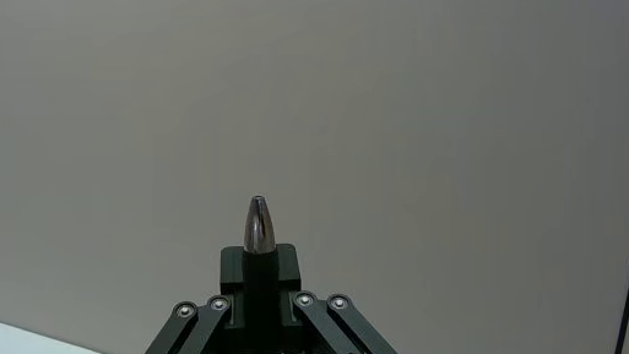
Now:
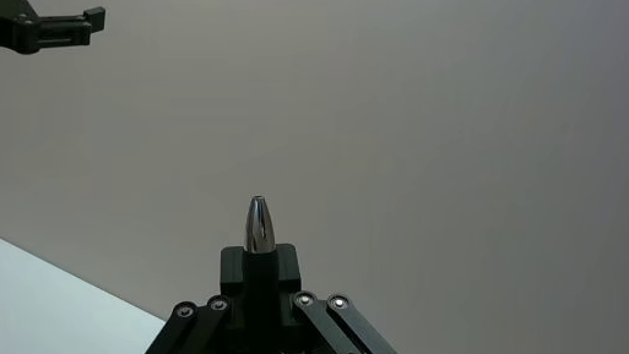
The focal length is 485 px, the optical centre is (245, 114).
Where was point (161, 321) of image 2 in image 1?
[86, 353]
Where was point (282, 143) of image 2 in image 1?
[174, 128]
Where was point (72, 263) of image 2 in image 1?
out of view
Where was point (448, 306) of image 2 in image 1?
[400, 289]
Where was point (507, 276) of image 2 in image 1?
[462, 244]
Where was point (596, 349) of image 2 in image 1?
[575, 311]
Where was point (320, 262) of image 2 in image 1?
hidden
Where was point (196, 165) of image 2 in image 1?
[83, 170]
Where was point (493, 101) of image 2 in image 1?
[415, 32]
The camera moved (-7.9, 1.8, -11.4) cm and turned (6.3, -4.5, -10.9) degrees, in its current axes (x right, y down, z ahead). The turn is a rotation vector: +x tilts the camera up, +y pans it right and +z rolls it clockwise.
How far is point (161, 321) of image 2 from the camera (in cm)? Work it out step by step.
In image 1: (86, 353)
Lens distortion: small
With the camera's turn undone = (86, 353) rotated by (-6.3, 4.5, 10.9) degrees = (71, 383)
Disparity in x = 71 − 161 = -90 px
Pixels from centre = 71 − 245 = -174 px
Depth = (focal length × move right − pixels from centre × move ahead) / disparity = (485 × (-7.9) − (-174) × (-11.4)) / (-90) = (-3831.5 − 1983.6) / (-90) = -5815.1 / (-90) = 64.6 cm
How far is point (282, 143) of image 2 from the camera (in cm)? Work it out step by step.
In image 1: (174, 128)
Lens distortion: small
With the camera's turn undone = (174, 128) rotated by (-6.3, 4.5, 10.9) degrees = (206, 171)
Disparity in x = 206 − 282 = -76 px
Pixels from centre = 206 − 245 = -39 px
Depth = (focal length × move right − pixels from centre × move ahead) / disparity = (485 × (-7.9) − (-39) × (-11.4)) / (-76) = (-3831.5 − 444.6) / (-76) = -4276.1 / (-76) = 56.3 cm
